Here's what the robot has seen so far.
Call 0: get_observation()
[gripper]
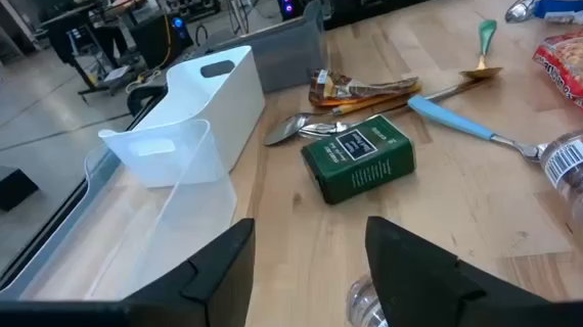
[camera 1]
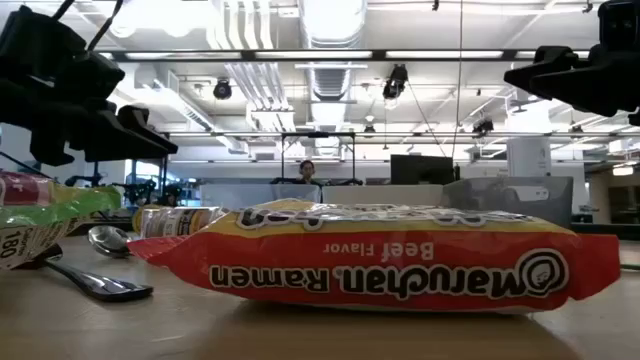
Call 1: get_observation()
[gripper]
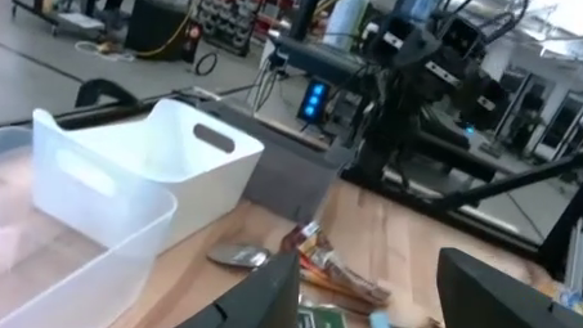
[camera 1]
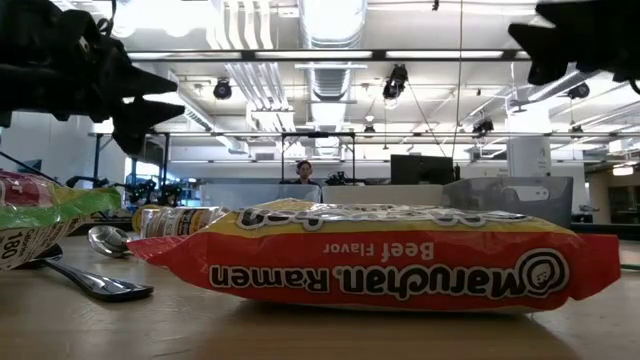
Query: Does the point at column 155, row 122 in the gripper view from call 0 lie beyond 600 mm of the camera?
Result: No.
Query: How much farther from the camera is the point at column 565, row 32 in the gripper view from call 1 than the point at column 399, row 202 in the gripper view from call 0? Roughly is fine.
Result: 2438 mm.
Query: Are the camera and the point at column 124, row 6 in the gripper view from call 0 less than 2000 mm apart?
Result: No.
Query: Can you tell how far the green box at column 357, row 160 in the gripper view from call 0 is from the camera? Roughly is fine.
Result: 266 mm.
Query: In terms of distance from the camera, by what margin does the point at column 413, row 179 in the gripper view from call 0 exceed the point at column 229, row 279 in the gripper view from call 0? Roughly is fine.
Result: 205 mm.
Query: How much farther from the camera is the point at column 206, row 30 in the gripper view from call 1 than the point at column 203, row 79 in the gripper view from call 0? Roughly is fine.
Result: 4948 mm.
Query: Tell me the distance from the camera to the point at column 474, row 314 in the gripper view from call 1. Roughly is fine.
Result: 80 mm.
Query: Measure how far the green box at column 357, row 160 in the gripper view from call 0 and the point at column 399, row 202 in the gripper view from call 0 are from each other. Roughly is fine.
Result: 46 mm.
